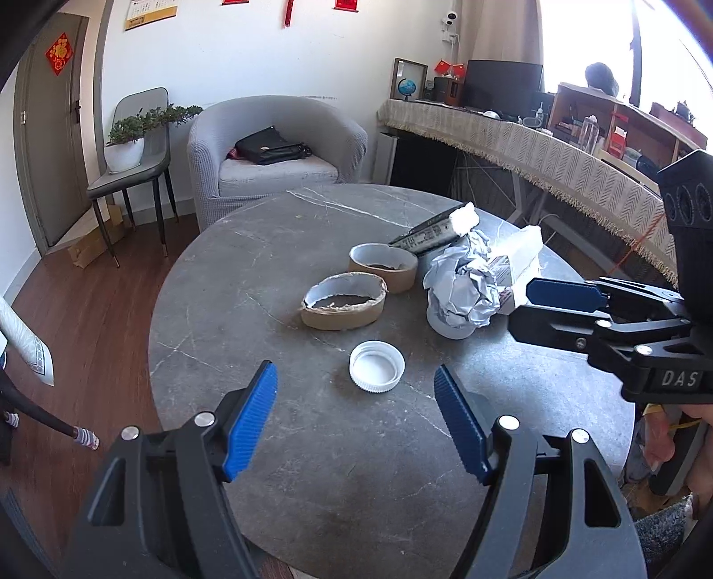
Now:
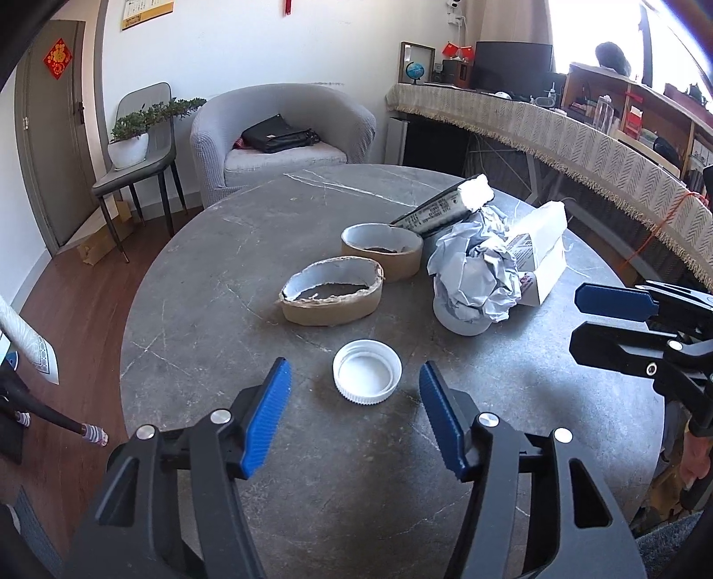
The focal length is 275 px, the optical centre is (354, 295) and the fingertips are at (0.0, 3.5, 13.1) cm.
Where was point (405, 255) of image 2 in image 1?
[403, 272]
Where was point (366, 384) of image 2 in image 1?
[376, 376]
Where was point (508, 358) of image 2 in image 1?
[489, 358]
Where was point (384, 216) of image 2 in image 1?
[382, 236]
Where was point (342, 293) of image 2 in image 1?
[354, 303]
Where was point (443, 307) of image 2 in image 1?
[435, 315]
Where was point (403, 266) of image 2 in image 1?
[401, 281]
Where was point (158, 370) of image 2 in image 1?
[190, 368]
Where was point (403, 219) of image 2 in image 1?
[401, 240]
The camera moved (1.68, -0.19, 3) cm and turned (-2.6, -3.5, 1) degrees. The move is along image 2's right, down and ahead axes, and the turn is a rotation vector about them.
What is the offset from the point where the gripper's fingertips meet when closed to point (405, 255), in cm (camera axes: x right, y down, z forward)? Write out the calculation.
Match in image 1: (403, 272)
Lens distortion: small
With the camera's turn undone = (403, 272) rotated by (2.6, 3.5, -1) degrees = (420, 258)
Disparity in x = 420 − 405 = 15 px
Pixels from centre = 420 − 354 = 66 px
Depth = (focal length × move right − pixels from centre × move ahead) / disparity = (275 × 1.68 − 66 × 3) / 15 = (462 − 198) / 15 = 264 / 15 = 17.6 cm
Right of the camera = (x − centre x) × depth / focal length = (405 − 354) × 17.6 / 275 = 3.3 cm
Down from the camera = (y − centre y) × depth / focal length = (255 − 295) × 17.6 / 275 = -2.6 cm
From the fingertips = (right, down, depth) − fingertips = (3.3, -2.6, 17.6) − (0.0, 3.5, 13.1) = (3.3, -6.1, 4.5) cm
Between the fingers? no
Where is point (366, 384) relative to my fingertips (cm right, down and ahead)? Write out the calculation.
Match in image 1: (376, 376)
Lens distortion: small
With the camera's turn undone = (376, 376) rotated by (2.6, 3.5, -1) degrees = (394, 363)
Disparity in x = 394 − 366 = 28 px
Pixels from centre = 394 − 354 = 40 px
Depth = (focal length × move right − pixels from centre × move ahead) / disparity = (275 × 1.68 − 40 × 3) / 28 = (462 − 120) / 28 = 342 / 28 = 12.2 cm
Right of the camera ≈ 0.6 cm
Down from the camera ≈ 4.1 cm
From the fingertips = (right, down, depth) − fingertips = (0.6, 4.1, 12.2) − (0.0, 3.5, 13.1) = (0.6, 0.6, -0.9) cm
Between the fingers? yes
